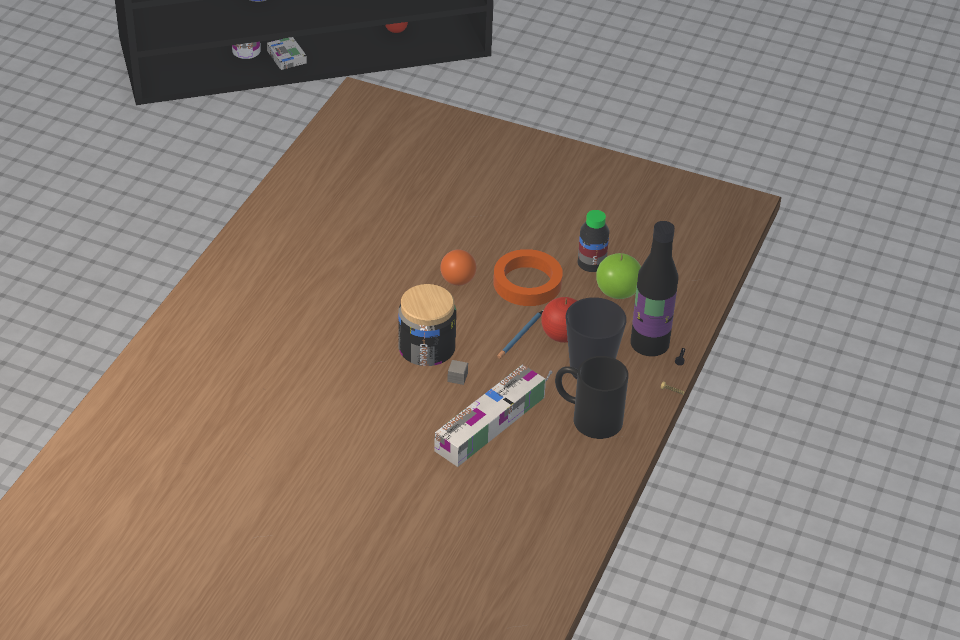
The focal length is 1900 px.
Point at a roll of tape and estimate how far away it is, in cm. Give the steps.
Position in the image: (523, 293)
Edges: (494, 277), (561, 277)
Span in pixels = 561 − 494 = 67 px
Actual span ≈ 10.5 cm
Distance from the camera = focal length × actual span / span in pixels = 1900 × 10.5 / 67 = 297.8 cm
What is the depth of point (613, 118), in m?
4.669
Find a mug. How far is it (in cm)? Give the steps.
Position in the image: (597, 395)
Edges: (585, 360), (611, 436)
Span in pixels = √((611 − 585)² + (436 − 360)²) = 80 px
Actual span ≈ 11.6 cm
Distance from the camera = focal length × actual span / span in pixels = 1900 × 11.6 / 80 = 275.5 cm
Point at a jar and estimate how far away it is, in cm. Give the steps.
Position in the image: (427, 325)
Edges: (427, 284), (427, 365)
Span in pixels = 365 − 284 = 81 px
Actual span ≈ 12.1 cm
Distance from the camera = focal length × actual span / span in pixels = 1900 × 12.1 / 81 = 283.8 cm
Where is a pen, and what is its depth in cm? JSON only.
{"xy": [519, 335], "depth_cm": 290.3}
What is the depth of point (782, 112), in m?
4.708
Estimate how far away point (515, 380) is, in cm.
278.4
